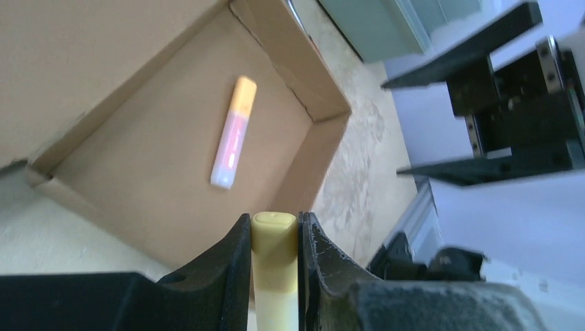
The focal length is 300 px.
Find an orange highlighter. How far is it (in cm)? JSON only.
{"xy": [244, 91], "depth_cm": 30.6}
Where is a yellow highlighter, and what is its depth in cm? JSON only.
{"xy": [274, 227], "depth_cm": 13.1}
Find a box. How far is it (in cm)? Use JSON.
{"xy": [123, 169], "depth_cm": 23.1}
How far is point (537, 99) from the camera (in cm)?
22.4
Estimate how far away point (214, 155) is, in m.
0.293
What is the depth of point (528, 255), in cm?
63.4
